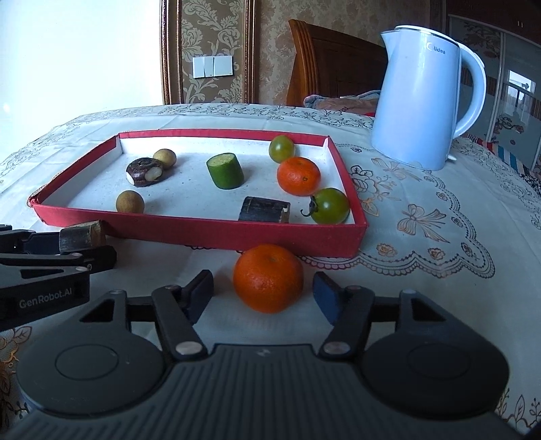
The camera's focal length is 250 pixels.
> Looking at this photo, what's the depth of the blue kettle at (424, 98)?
30.2 centimetres
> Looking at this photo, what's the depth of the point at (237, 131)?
32.8 centimetres
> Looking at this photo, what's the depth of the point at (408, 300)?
7.5 centimetres
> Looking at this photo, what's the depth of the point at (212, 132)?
32.9 centimetres
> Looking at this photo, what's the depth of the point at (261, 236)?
17.7 centimetres
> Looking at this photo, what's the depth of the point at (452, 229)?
21.7 centimetres
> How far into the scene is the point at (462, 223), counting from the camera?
22.8 centimetres
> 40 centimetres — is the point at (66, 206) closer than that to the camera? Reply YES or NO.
YES
